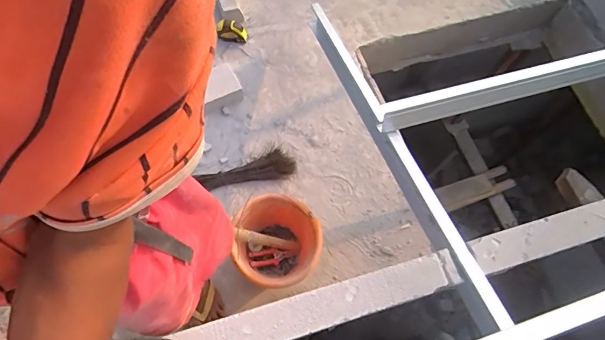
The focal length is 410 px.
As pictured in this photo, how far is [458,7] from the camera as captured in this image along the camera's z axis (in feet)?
5.432

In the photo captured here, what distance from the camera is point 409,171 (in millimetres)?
993

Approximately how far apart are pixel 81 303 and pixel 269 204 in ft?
2.964

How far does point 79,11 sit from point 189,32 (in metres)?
0.039

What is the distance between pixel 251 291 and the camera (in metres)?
1.173

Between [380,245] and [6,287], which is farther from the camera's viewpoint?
[380,245]

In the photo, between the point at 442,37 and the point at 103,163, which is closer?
the point at 103,163

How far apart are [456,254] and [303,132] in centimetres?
73.2

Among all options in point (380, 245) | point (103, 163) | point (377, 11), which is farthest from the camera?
point (377, 11)

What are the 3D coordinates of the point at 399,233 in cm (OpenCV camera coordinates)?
(30.9, 20.2, 129.6)

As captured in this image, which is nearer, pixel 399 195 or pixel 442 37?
pixel 399 195

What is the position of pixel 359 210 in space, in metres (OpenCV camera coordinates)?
(0.187, 0.132, 1.335)

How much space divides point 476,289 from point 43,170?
80.4cm

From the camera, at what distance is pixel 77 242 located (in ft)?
0.994

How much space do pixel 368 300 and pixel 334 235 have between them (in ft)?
1.649

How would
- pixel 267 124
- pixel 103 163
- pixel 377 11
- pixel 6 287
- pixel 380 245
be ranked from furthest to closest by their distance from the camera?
pixel 377 11 → pixel 267 124 → pixel 380 245 → pixel 6 287 → pixel 103 163

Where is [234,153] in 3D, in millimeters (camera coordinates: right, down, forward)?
(-231, -58, 1387)

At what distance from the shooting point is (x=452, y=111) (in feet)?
3.553

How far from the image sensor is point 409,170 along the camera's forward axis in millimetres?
995

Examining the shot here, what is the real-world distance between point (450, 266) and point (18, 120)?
823 millimetres

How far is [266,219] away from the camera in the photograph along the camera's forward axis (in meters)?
1.262

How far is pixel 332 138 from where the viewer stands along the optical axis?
1.429 meters

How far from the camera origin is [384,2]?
164.1cm
